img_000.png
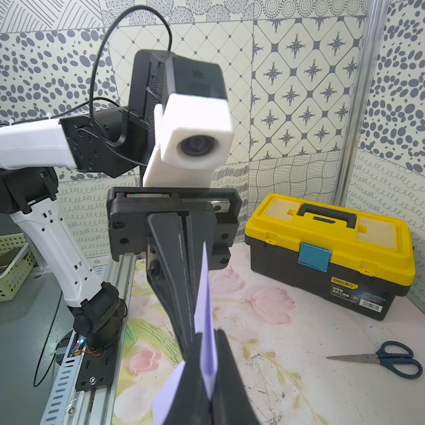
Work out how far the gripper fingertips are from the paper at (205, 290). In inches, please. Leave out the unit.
1.3
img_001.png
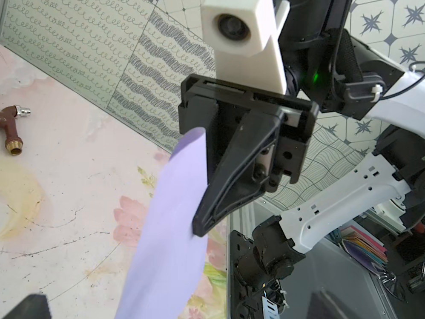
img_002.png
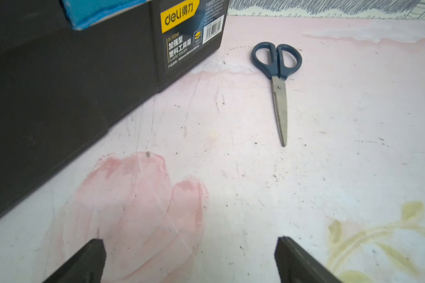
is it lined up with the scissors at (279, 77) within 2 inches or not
no
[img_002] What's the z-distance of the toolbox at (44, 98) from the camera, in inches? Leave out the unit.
4.5
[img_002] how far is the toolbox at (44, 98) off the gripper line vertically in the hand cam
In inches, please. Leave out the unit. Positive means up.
2.4
